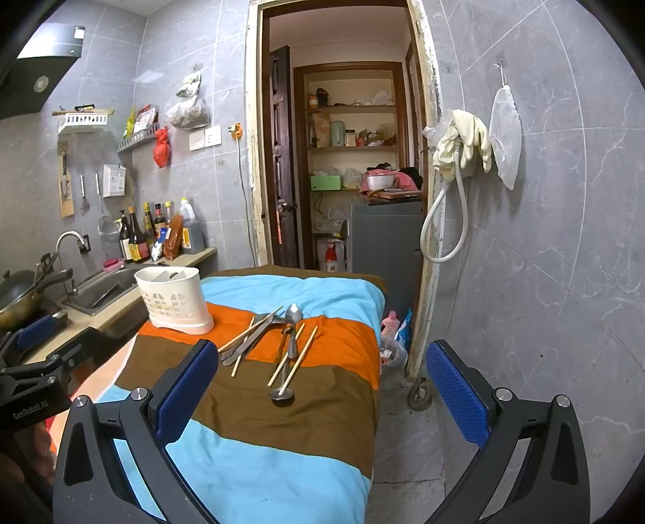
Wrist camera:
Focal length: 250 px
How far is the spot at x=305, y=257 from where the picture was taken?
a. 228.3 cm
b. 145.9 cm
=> a. 228.3 cm
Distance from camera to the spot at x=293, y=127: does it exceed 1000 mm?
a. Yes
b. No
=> a. Yes
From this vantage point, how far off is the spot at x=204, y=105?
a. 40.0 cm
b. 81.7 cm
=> b. 81.7 cm
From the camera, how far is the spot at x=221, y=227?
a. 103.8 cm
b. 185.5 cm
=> a. 103.8 cm
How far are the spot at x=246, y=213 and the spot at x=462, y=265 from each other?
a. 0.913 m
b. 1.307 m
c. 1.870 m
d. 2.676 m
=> a. 0.913 m
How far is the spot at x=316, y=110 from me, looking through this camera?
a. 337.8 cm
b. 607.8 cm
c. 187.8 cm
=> c. 187.8 cm
